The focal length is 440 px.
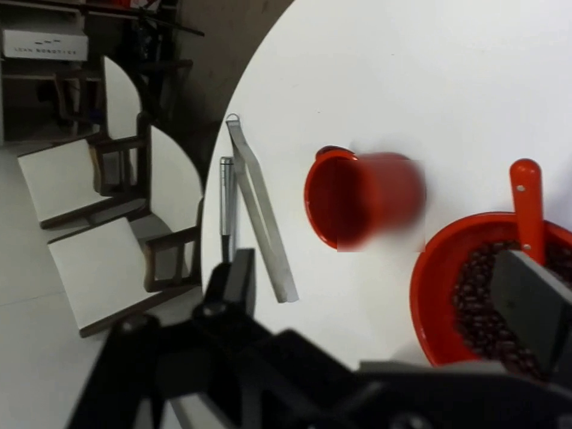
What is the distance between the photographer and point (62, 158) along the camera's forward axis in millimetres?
2126

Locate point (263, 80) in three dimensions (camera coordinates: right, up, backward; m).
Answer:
(-0.030, 0.181, -0.594)

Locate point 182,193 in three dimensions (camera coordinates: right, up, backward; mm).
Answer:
(-383, 77, -1639)

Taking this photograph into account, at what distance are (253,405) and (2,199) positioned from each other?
7.498 ft

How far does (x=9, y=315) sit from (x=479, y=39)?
1769mm

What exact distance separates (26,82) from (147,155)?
112.9cm

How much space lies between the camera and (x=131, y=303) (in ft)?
5.390

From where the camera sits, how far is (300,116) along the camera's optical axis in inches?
21.57

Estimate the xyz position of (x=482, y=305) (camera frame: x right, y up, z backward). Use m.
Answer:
(0.173, -0.081, -0.388)

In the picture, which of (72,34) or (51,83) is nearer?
(72,34)

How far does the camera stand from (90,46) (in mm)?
2187

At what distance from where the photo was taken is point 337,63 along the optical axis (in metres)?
0.484

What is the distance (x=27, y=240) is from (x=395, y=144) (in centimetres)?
185.7

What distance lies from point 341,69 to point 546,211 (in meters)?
0.253

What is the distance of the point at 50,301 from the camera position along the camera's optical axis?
1.671 m

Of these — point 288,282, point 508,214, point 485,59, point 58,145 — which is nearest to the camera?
point 508,214

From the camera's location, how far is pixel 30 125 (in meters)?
2.451

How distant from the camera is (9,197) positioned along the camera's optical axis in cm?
200.8

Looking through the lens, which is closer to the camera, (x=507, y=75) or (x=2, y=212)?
(x=507, y=75)

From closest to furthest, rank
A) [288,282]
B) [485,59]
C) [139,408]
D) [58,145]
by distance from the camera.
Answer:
[139,408]
[485,59]
[288,282]
[58,145]

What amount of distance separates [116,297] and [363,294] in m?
1.364

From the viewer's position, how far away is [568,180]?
32.7 centimetres
